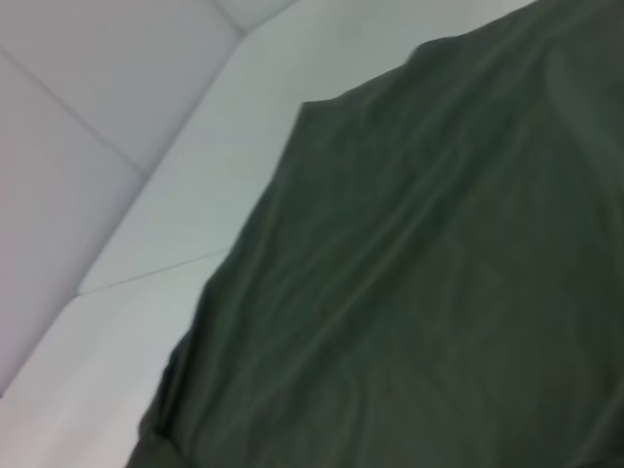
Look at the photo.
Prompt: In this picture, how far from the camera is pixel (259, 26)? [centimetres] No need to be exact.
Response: Looks like 129 centimetres.

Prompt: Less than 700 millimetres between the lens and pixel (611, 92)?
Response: Yes.

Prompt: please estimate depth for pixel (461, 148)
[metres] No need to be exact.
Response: Maybe 0.51 metres.

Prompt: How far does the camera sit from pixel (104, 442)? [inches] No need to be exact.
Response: Close to 24 inches.

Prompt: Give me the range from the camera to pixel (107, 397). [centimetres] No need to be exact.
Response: 67 centimetres from the camera.

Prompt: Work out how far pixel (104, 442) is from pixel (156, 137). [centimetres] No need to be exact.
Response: Somewhere around 65 centimetres.

